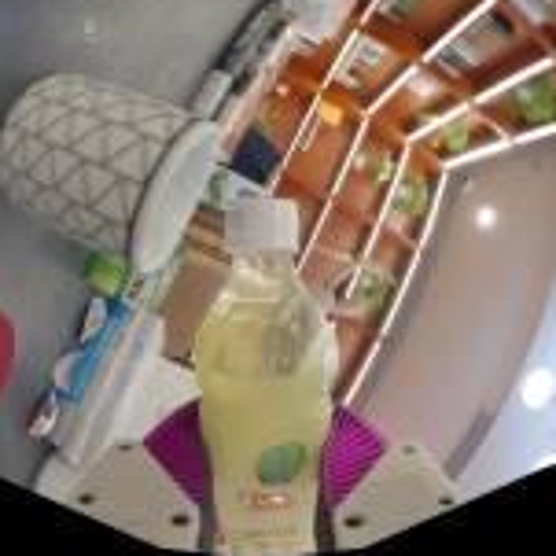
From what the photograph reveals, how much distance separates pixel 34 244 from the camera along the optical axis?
168 millimetres

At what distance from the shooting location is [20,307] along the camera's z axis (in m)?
0.174

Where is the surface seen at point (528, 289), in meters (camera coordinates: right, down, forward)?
(1.501, 0.082, 1.473)

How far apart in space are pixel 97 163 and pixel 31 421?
30.5 cm

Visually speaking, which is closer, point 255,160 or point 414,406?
point 255,160

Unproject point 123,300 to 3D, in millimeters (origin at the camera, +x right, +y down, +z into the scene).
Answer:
(-145, 22, 278)

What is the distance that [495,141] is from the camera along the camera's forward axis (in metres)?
1.878

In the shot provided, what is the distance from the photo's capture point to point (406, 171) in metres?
2.604

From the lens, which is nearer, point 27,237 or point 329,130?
point 27,237

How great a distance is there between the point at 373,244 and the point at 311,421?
246.9 cm

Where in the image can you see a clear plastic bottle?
[263, 381]

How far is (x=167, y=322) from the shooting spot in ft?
3.375

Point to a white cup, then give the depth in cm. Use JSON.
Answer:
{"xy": [101, 156], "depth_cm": 10.0}

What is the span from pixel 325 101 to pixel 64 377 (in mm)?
2687

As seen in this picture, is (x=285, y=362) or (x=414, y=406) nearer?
(x=285, y=362)

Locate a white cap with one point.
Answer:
(263, 226)

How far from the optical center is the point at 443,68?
1.499 metres

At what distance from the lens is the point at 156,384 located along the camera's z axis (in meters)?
1.038

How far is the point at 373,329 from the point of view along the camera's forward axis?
2.594m

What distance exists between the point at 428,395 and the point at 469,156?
187.9cm
